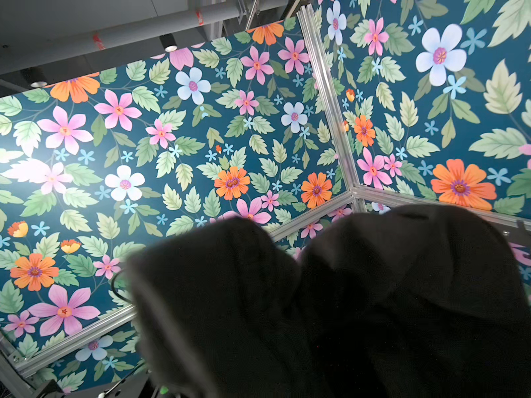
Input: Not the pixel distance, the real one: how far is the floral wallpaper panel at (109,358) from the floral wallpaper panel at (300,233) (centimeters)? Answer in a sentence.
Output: The segment joining the floral wallpaper panel at (109,358) and the floral wallpaper panel at (300,233) has a length of 64.5 centimeters.
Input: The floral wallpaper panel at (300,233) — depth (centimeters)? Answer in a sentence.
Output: In camera coordinates, the floral wallpaper panel at (300,233) has a depth of 77.5 centimeters.
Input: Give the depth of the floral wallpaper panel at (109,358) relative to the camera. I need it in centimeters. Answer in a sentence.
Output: The depth at the floral wallpaper panel at (109,358) is 62.6 centimeters.
